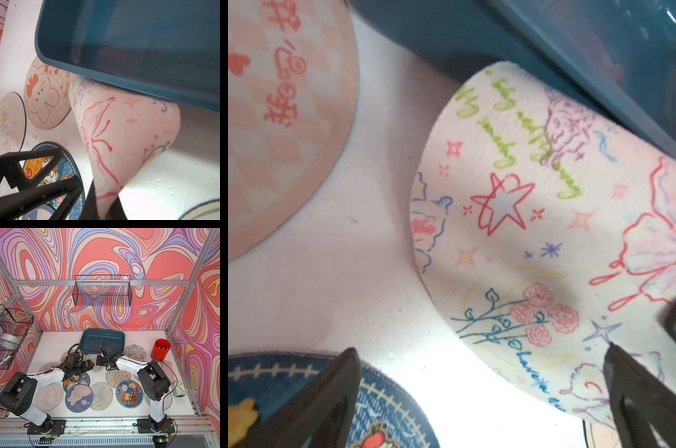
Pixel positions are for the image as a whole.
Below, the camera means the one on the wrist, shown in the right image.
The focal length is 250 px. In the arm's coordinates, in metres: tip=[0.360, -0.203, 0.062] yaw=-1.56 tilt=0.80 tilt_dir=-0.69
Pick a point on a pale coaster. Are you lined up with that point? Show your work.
Pale coaster: pixel (546, 217)
Going straight down, the gripper lands at: (434, 331)
Offset right in the image ≈ 0.023 m
Offset up in the image ≈ 0.052 m
Image right, in the arm's axes = (cos(yaw), sin(yaw)) = (cos(-1.56), sin(-1.56)) = (0.011, -1.000)
Image up, in the arm's axes = (-sin(yaw), cos(yaw)) = (1.000, 0.011)
Move = offset right × image right + offset up × image up = 0.023 × (0.011, -1.000) + 0.052 × (1.000, 0.011) = (0.052, -0.022) m
Goal = tip + move = (0.360, -0.203) + (0.052, -0.022) = (0.412, -0.225) m
Length of the move = √(0.052² + (-0.022)²) = 0.056 m
Lined up (within 0.02 m)? 0.056 ≥ 0.02, so no
